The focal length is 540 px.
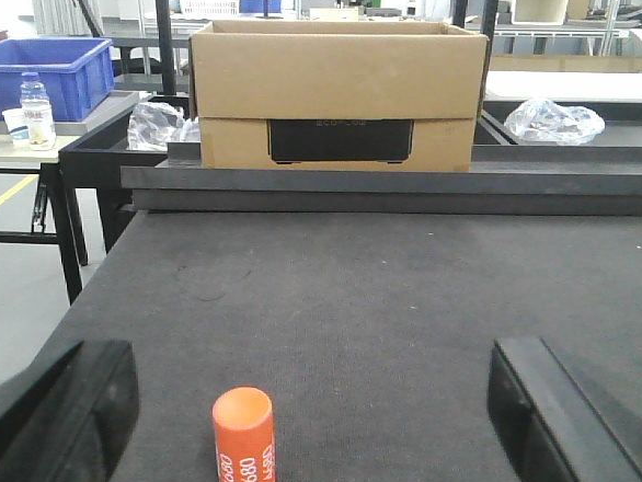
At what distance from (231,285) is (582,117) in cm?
136.6

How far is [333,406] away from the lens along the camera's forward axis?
534mm

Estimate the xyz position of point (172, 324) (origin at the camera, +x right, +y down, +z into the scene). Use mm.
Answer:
(-176, 100, 647)

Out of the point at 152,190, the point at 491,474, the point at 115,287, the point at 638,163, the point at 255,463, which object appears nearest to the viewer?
the point at 255,463

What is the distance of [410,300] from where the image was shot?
700mm

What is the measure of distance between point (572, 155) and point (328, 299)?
2.502 feet

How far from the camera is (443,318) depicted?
669mm

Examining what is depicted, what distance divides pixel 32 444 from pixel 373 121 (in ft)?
2.80

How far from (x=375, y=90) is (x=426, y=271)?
305 mm

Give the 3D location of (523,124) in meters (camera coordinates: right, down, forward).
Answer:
(0.612, -0.354, 1.654)

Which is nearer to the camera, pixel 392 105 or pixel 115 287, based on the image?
pixel 115 287

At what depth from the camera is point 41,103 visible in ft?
4.16

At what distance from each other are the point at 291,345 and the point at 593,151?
35.42 inches

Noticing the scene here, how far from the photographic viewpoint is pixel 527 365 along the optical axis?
98mm

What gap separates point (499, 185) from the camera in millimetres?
914

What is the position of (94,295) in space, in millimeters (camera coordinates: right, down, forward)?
(-294, 70, 705)

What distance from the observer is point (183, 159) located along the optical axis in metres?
1.14

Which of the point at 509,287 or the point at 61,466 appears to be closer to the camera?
the point at 61,466

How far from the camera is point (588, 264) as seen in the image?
31.49 inches

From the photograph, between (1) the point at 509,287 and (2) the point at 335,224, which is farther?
(2) the point at 335,224

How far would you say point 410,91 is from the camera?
2.845 ft

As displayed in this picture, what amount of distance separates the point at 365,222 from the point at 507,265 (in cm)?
23.4

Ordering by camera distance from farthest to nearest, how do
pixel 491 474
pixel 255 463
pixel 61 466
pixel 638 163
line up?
pixel 638 163 → pixel 491 474 → pixel 255 463 → pixel 61 466
